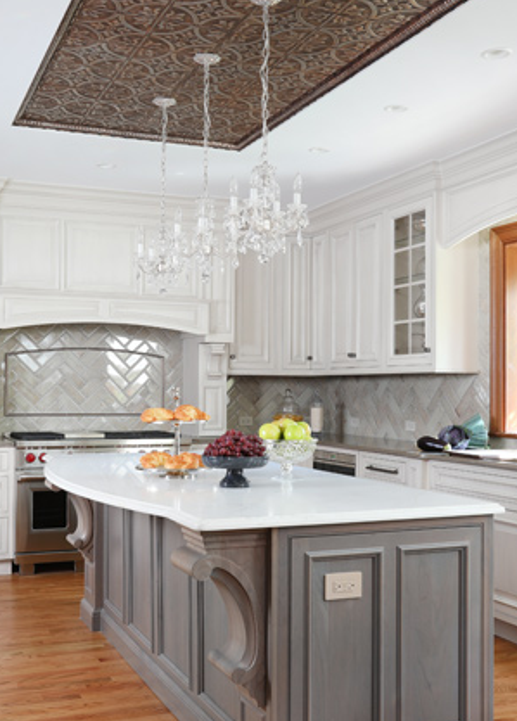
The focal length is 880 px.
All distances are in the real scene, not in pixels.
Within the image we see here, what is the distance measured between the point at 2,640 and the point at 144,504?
2.06 meters

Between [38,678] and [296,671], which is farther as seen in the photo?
[38,678]

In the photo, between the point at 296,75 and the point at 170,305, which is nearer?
the point at 296,75

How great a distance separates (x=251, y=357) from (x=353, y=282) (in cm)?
105

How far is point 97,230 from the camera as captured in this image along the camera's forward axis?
6.26 m

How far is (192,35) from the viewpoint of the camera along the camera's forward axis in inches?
142

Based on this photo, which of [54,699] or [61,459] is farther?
[61,459]

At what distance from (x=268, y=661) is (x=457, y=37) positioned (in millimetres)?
2469

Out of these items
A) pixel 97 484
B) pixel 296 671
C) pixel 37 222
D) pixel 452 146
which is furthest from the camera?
pixel 37 222

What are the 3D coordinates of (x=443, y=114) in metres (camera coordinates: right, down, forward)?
(0.93, -1.23, 4.45)

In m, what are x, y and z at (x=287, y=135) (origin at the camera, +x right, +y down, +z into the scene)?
(0.16, -1.24, 4.90)

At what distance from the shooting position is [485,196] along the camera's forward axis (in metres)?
5.00

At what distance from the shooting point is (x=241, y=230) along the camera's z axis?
3628 mm

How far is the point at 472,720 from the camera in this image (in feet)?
8.78

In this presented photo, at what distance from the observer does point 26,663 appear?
392 centimetres

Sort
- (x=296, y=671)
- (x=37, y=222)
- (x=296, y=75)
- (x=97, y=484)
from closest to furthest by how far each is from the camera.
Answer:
1. (x=296, y=671)
2. (x=97, y=484)
3. (x=296, y=75)
4. (x=37, y=222)

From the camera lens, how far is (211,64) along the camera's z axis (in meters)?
3.96

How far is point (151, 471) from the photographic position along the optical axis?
363 centimetres

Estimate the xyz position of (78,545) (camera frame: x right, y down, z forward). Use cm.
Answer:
(-91, 94, 445)

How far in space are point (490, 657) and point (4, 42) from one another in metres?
2.97

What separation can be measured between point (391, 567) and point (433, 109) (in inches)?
103

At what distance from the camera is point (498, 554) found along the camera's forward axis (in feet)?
14.2

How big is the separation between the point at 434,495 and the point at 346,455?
290cm
